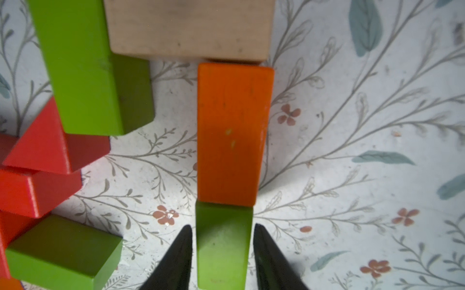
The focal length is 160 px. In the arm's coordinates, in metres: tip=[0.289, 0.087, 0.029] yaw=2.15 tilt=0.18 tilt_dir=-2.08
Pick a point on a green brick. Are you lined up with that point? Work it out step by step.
Green brick: pixel (223, 245)
Where the gripper would land: (226, 235)
Gap right in the picture ≈ -0.001 m
Gap up in the picture ≈ 0.001 m
Picture right, in the arm's axes = (cos(yaw), sin(yaw)) = (cos(2.15), sin(2.15)) = (-0.547, 0.837)
Picture up, in the arm's axes = (-sin(yaw), cos(yaw)) = (-0.837, -0.547)
Move = gap right × picture right + gap up × picture up = -0.001 × (-0.547, 0.837) + 0.001 × (-0.837, -0.547) = (0.000, -0.001) m
Goal = tip + move = (0.289, 0.087) + (0.000, -0.001) = (0.289, 0.086) m
Length of the move = √(0.000² + (-0.001)²) = 0.001 m
Lined up (within 0.02 m)? 0.001 < 0.02, so yes
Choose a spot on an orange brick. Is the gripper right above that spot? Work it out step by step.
Orange brick: pixel (231, 135)
Where the gripper would land: (226, 235)
Gap right in the picture ≈ 0.003 m
Gap up in the picture ≈ 0.058 m
Picture right, in the arm's axes = (cos(yaw), sin(yaw)) = (cos(2.15), sin(2.15)) = (-0.547, 0.837)
Picture up, in the arm's axes = (-sin(yaw), cos(yaw)) = (-0.837, -0.547)
Move = gap right × picture right + gap up × picture up = 0.003 × (-0.547, 0.837) + 0.058 × (-0.837, -0.547) = (-0.050, -0.029) m
Goal = tip + move = (0.289, 0.087) + (-0.050, -0.029) = (0.239, 0.058) m
Length of the move = √((-0.050)² + (-0.029)²) = 0.058 m
Lined up (within 0.02 m)? 0.058 ≥ 0.02, so no
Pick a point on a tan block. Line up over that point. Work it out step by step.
Tan block: pixel (191, 27)
Where the gripper would land: (226, 235)
Gap right in the picture ≈ -0.012 m
Gap up in the picture ≈ 0.095 m
Picture right, in the arm's axes = (cos(yaw), sin(yaw)) = (cos(2.15), sin(2.15)) = (-0.547, 0.837)
Picture up, in the arm's axes = (-sin(yaw), cos(yaw)) = (-0.837, -0.547)
Move = gap right × picture right + gap up × picture up = -0.012 × (-0.547, 0.837) + 0.095 × (-0.837, -0.547) = (-0.073, -0.062) m
Goal = tip + move = (0.289, 0.087) + (-0.073, -0.062) = (0.216, 0.025) m
Length of the move = √((-0.073)² + (-0.062)²) = 0.096 m
Lined up before moving (within 0.02 m)? 0.096 ≥ 0.02, so no
